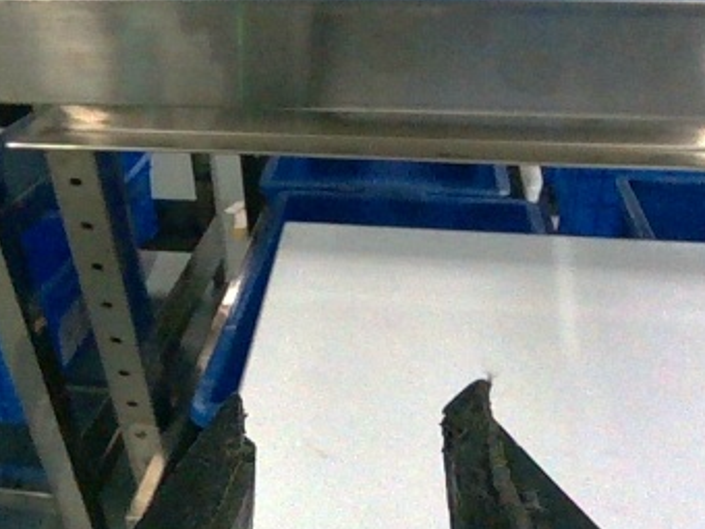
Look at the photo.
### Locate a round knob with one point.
I can't find the round knob in this picture.

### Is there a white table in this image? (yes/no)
Yes

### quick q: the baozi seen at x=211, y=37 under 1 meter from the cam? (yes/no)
I can't see the baozi here.

